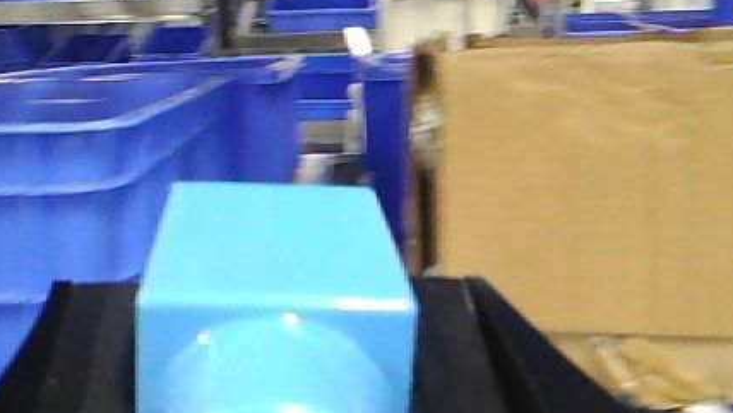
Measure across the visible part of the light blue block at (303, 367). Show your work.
True size ≈ 3.0 cm
Opposite edges: (137, 366), (411, 368)
Apparent size = √((411 − 137)² + (368 − 366)²) = 274 px
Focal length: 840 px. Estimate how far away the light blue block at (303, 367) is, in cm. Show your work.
Depth = focal length × true size / apparent size = 840 × 3.0 / 274 = 9.2 cm
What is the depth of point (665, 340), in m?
0.439
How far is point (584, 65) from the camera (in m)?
0.434
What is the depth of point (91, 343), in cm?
9.5
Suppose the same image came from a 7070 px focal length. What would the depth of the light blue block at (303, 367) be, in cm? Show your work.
Depth = focal length × true size / apparent size = 7070 × 3.0 / 274 = 77.4 cm
